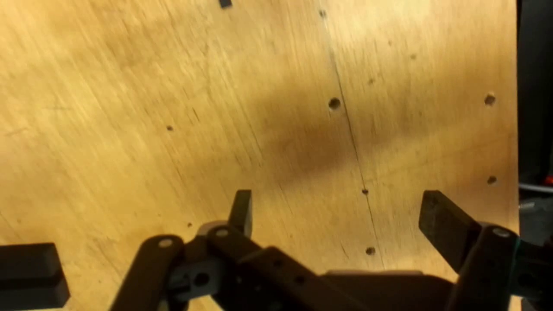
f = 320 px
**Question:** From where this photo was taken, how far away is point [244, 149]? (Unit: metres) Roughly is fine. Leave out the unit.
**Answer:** 0.26

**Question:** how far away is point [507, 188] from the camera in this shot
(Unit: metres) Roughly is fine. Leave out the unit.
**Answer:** 0.30

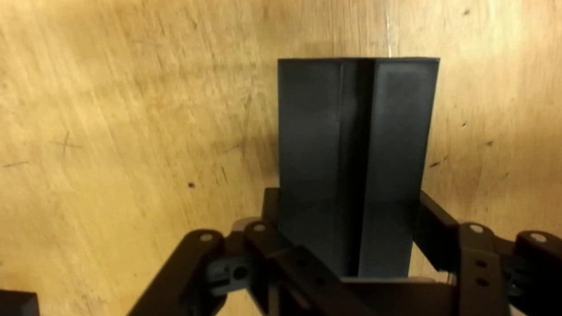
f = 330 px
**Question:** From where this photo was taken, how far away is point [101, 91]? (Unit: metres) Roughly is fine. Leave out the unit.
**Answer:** 0.20

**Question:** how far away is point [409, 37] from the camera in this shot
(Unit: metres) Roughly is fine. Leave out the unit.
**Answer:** 0.19

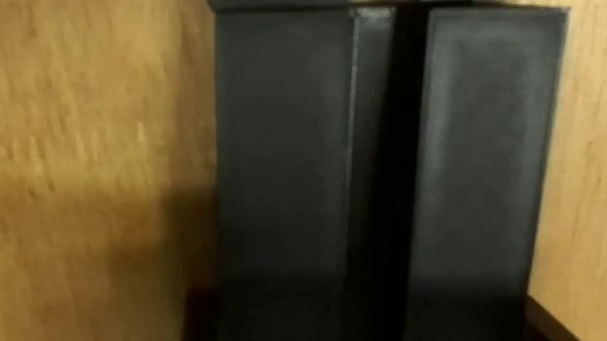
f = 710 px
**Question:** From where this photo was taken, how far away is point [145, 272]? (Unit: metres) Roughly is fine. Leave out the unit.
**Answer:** 0.16

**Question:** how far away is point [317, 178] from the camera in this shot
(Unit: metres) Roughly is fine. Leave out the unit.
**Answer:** 0.13

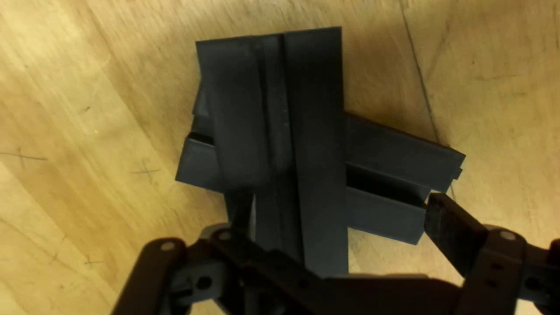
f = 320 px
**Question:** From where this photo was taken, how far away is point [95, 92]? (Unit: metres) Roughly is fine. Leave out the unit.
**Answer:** 0.16

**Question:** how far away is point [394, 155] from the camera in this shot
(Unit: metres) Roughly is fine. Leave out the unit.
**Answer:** 0.18

